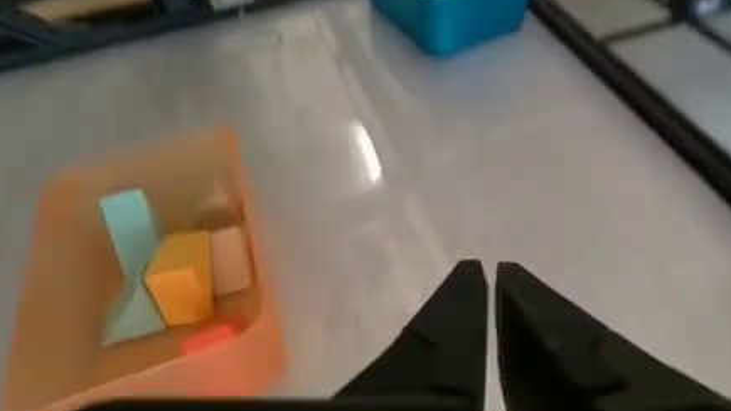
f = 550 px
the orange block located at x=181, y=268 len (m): 0.059
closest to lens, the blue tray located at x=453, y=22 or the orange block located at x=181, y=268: orange block
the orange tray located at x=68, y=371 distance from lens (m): 0.302
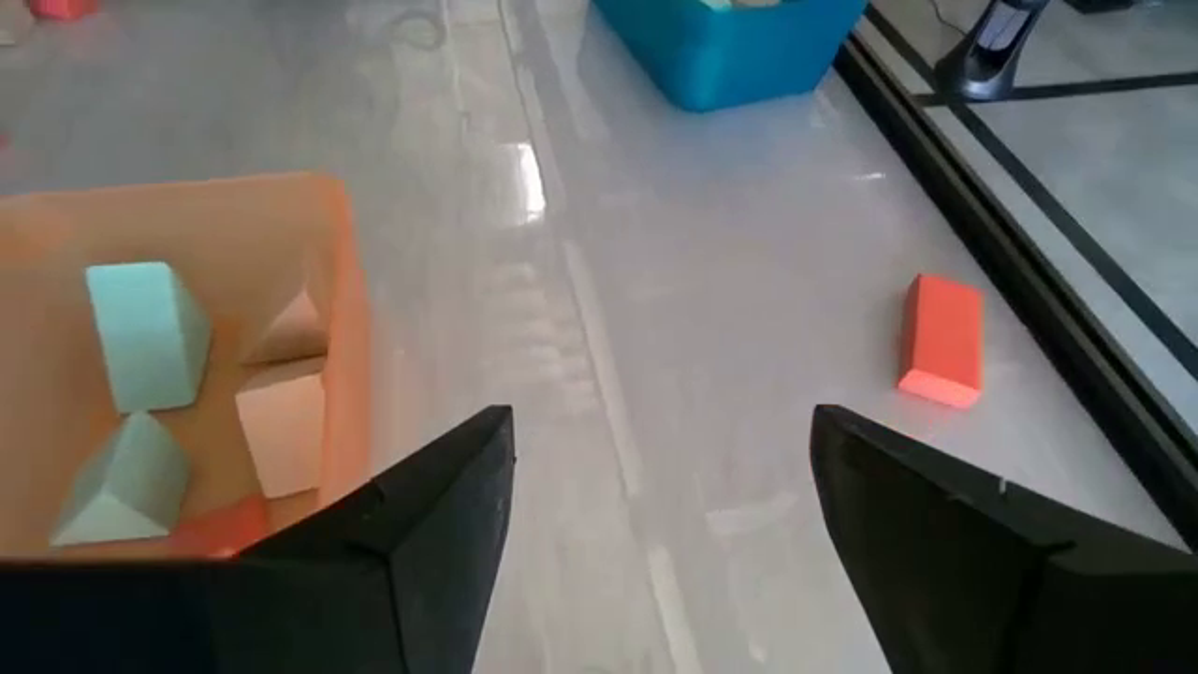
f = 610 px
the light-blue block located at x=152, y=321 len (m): 0.058
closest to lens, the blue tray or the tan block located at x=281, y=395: tan block
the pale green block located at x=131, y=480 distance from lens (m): 0.195
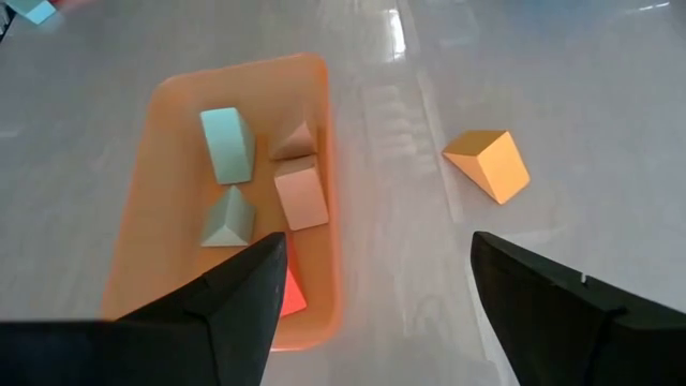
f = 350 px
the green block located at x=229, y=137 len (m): 0.057
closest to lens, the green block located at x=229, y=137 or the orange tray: orange tray
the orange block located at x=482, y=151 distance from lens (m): 0.227
